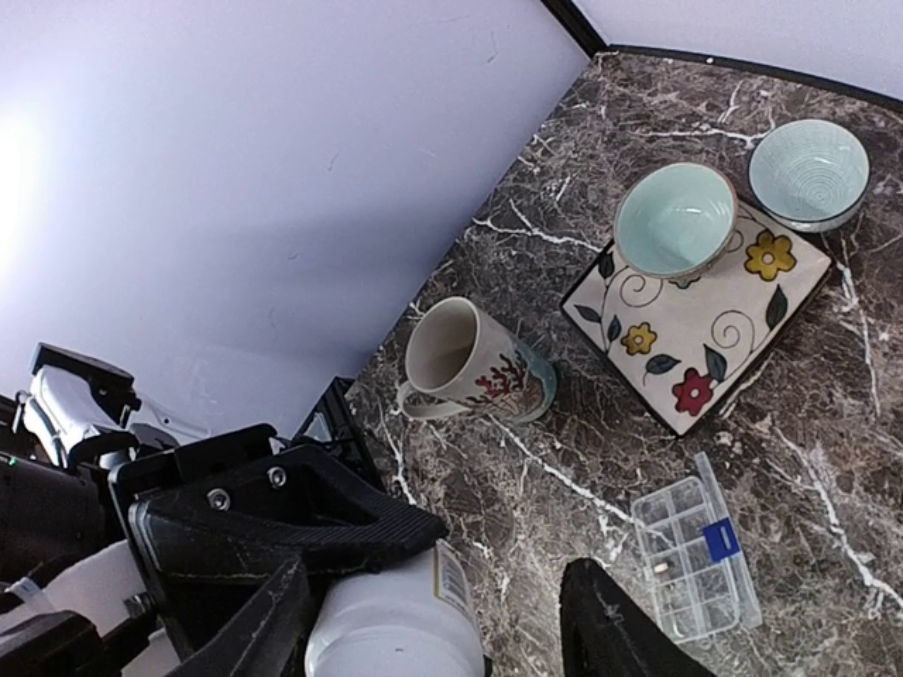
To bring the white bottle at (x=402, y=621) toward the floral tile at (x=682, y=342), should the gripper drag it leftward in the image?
no
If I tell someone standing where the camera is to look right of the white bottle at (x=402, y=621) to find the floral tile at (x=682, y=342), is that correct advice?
yes
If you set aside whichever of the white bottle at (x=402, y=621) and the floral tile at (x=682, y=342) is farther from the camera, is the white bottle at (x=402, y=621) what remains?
yes
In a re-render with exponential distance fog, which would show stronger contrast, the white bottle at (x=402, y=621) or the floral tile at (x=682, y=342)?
the white bottle
